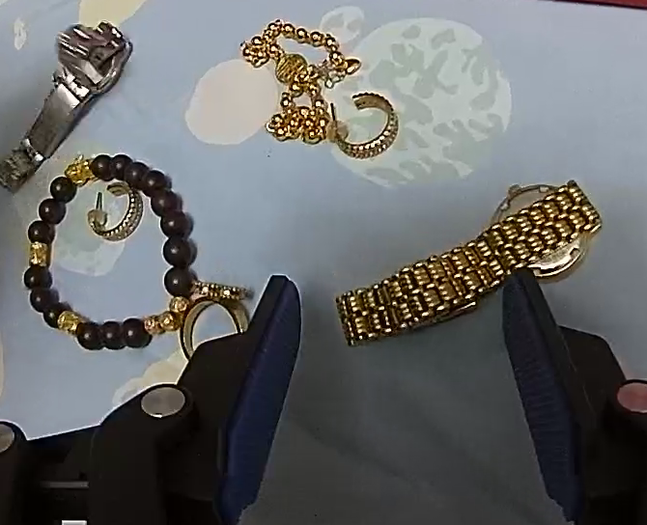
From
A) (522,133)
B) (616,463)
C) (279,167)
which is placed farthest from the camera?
(279,167)

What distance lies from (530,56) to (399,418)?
9.5cm

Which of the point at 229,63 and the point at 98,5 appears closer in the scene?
the point at 229,63

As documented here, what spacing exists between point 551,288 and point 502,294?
11mm

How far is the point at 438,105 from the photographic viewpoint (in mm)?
145

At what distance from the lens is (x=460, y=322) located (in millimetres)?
127

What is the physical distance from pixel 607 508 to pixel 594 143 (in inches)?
3.55

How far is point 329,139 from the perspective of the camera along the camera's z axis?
15.3 cm

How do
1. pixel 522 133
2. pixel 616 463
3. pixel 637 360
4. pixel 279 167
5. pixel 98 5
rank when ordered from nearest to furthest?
pixel 616 463 < pixel 637 360 < pixel 522 133 < pixel 279 167 < pixel 98 5

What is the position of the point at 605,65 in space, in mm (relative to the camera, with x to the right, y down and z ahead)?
(71, -48, 132)

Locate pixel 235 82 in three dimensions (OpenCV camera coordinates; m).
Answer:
(-0.027, -0.053, 0.171)

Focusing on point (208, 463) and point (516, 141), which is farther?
point (516, 141)

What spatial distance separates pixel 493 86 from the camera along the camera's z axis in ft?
0.463

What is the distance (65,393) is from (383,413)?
92 mm

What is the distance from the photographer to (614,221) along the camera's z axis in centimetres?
12.1

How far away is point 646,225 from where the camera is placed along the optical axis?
0.118 meters

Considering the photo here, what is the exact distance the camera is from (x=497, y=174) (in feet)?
0.442

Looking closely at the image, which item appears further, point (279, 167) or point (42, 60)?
point (42, 60)

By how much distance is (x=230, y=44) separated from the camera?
0.176 m

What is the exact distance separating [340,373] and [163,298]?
5.3 centimetres

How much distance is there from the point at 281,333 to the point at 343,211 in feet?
0.146

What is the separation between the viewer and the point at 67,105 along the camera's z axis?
18.5 cm

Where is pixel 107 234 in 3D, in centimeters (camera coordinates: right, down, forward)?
(-6.4, -0.6, 17.0)
